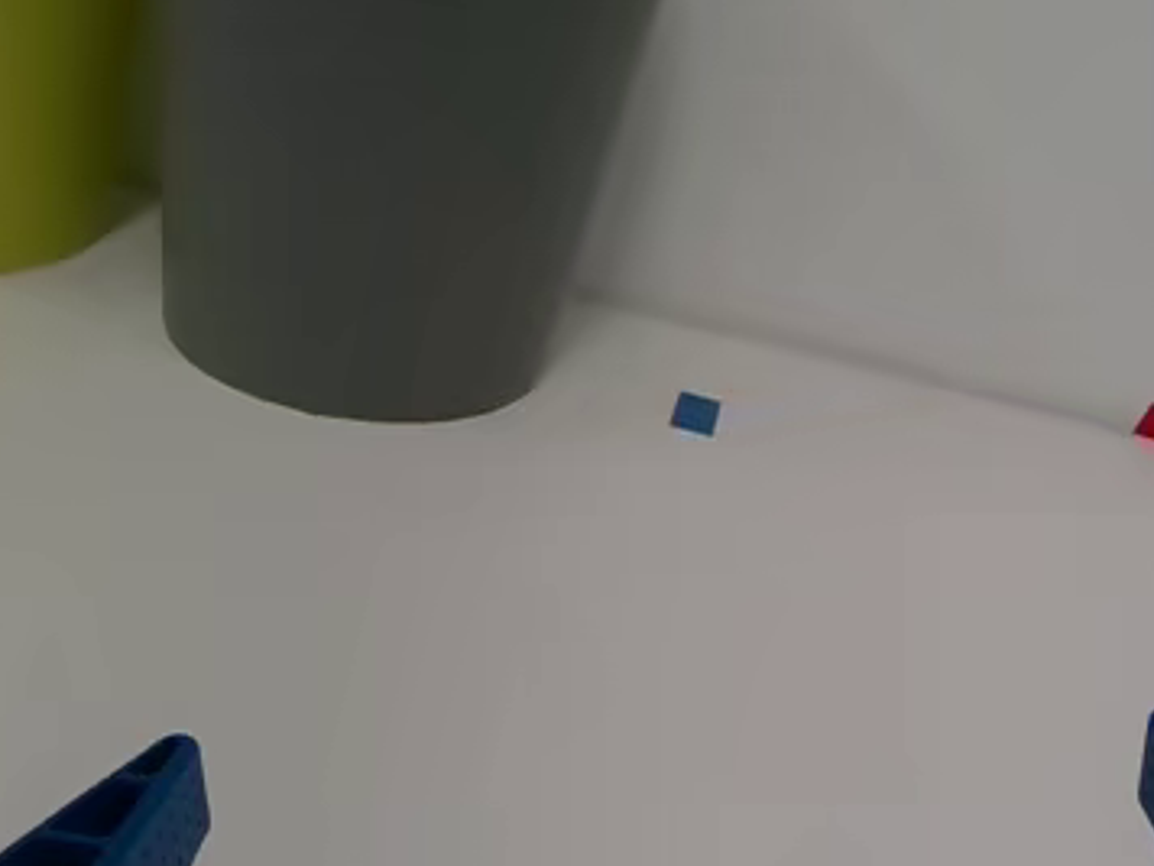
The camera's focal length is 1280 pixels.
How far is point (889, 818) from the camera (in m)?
0.341
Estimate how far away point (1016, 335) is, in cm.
64.7
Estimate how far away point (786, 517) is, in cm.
48.6
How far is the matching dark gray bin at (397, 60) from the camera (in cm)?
44.5
